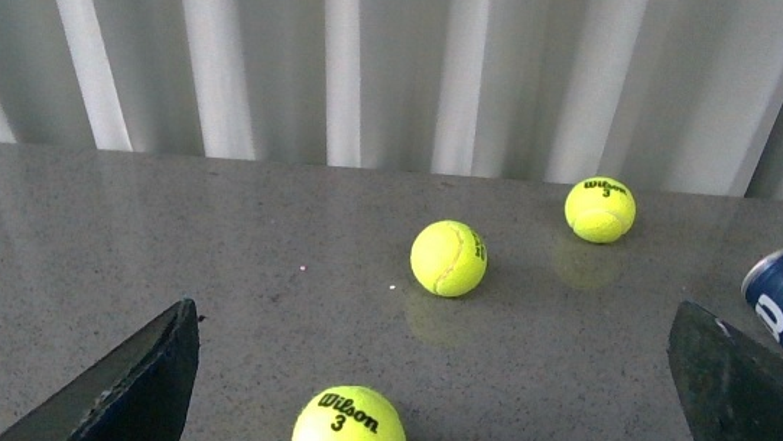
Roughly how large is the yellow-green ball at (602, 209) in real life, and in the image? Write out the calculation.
Real span ≈ 6.8 cm
Edge pixels: (565, 209), (634, 209)
Span in pixels = 634 - 565 = 69 px
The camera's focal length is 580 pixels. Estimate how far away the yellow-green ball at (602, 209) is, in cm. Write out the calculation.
Distance from the camera = focal length · real span / span in pixels = 580 · 6.8 / 69 = 57.2 cm
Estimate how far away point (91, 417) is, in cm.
7.0
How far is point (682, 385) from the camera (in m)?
0.096
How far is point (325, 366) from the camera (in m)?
0.444
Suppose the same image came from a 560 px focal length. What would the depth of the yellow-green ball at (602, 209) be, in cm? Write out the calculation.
Distance from the camera = focal length · real span / span in pixels = 560 · 6.8 / 69 = 55.2 cm
